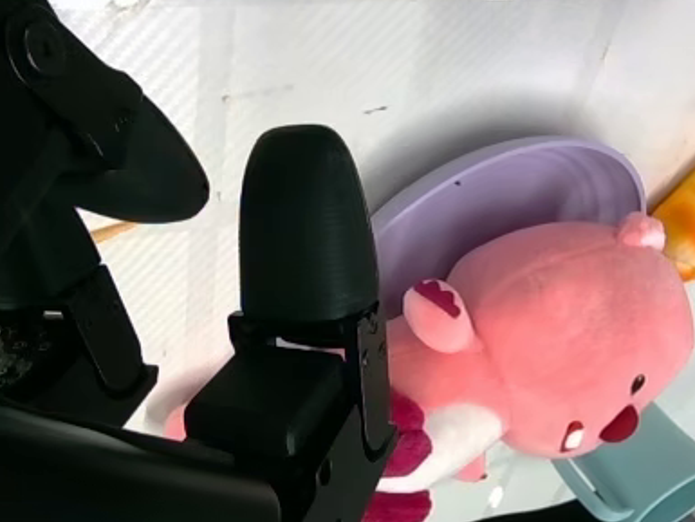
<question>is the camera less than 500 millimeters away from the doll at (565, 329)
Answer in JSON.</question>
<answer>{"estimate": true}</answer>
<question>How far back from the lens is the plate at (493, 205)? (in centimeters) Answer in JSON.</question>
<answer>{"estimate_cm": 35.8}</answer>
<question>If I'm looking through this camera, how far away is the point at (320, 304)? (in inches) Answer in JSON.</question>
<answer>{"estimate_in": 4.7}</answer>
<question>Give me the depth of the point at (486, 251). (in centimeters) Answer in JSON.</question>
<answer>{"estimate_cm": 33.4}</answer>
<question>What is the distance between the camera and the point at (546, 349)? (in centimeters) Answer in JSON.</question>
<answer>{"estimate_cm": 30.3}</answer>
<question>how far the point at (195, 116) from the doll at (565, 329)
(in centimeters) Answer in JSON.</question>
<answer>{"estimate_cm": 17.3}</answer>
